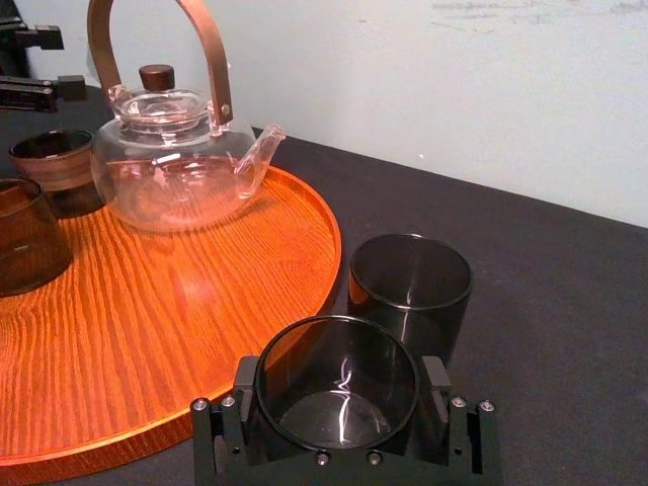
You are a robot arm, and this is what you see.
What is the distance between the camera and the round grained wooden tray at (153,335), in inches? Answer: about 9.9 in
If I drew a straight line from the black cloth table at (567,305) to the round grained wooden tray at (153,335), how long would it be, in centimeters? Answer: about 28.1 cm
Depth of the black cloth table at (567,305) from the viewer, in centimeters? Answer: about 27.8 cm
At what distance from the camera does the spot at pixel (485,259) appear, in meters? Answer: about 0.321 m
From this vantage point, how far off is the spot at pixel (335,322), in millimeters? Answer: about 187 mm
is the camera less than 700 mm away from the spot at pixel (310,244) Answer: yes
